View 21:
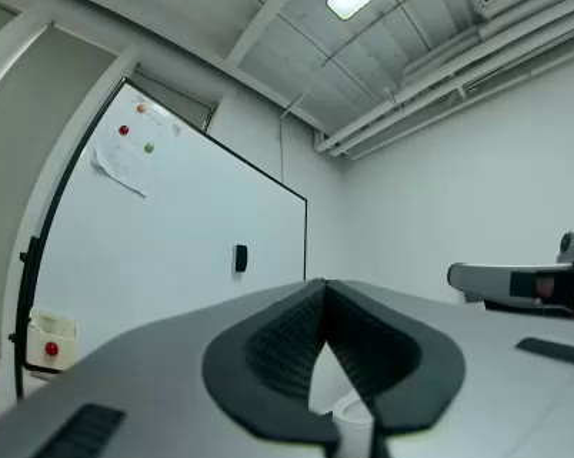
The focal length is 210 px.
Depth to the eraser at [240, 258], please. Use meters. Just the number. 0.92
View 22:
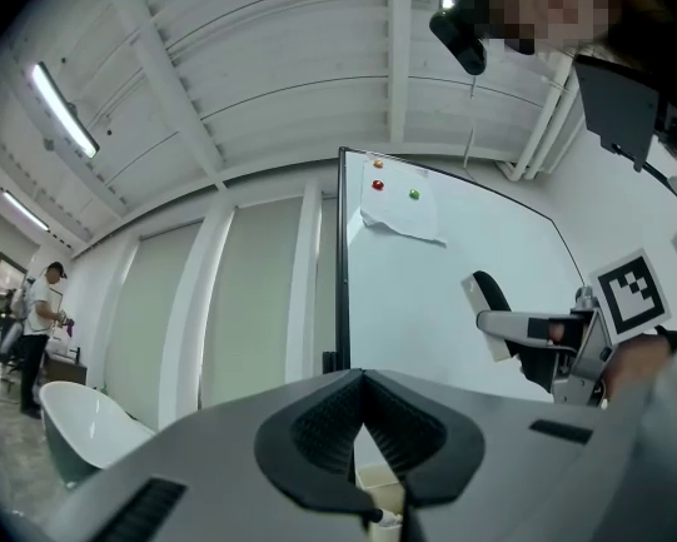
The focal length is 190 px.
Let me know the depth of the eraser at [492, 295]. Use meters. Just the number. 0.19
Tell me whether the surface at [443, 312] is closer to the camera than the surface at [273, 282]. Yes
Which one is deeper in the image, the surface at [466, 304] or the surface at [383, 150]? surface at [383, 150]
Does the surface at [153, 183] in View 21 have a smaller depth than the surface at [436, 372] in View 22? No
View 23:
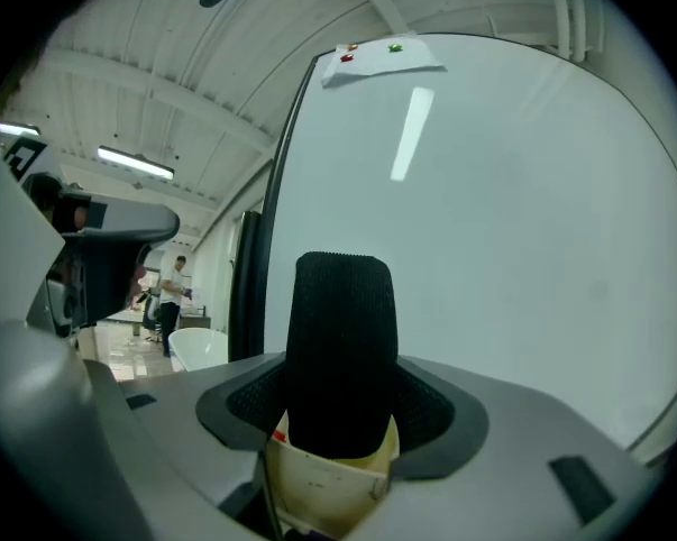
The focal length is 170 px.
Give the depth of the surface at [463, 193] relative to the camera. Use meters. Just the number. 0.10
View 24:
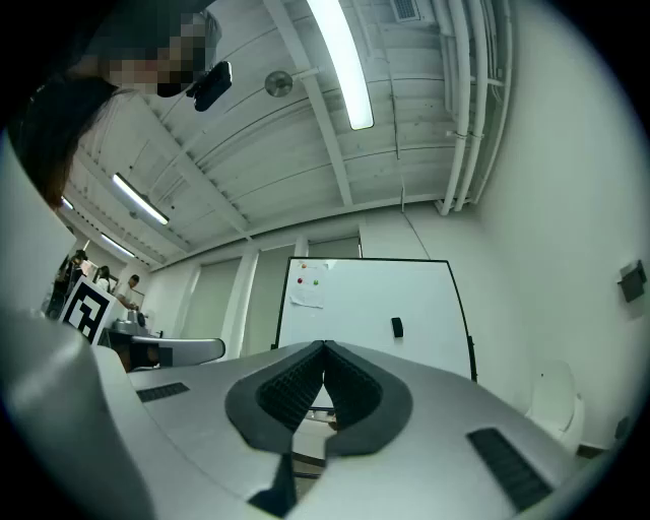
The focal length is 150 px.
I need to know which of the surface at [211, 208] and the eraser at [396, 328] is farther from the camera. surface at [211, 208]
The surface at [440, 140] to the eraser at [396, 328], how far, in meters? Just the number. 1.92
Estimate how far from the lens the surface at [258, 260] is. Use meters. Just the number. 2.42
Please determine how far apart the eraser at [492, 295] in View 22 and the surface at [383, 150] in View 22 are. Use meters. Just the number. 1.64
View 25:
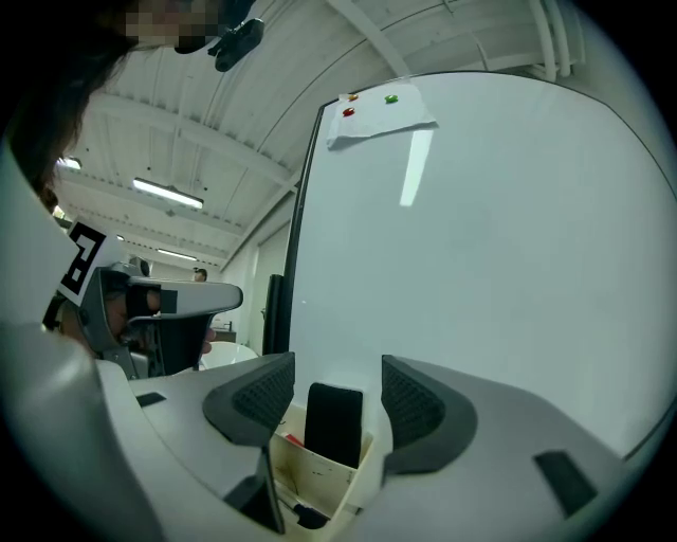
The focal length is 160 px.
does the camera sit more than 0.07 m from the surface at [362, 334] Yes
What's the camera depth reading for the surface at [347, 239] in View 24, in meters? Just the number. 2.13
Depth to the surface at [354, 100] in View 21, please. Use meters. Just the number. 1.86
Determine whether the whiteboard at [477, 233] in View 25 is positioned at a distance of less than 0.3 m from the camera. Yes
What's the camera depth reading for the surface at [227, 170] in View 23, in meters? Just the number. 1.99
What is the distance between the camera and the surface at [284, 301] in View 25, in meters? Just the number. 0.21
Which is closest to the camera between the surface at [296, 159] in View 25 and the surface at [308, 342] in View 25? surface at [308, 342] in View 25
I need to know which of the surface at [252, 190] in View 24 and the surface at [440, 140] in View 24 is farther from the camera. surface at [252, 190] in View 24
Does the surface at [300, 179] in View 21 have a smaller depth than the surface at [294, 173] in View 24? No
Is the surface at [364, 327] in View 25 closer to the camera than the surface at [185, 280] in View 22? Yes
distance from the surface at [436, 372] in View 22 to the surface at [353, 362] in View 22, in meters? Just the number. 0.14
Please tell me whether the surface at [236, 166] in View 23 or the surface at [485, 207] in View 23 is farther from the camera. surface at [236, 166] in View 23
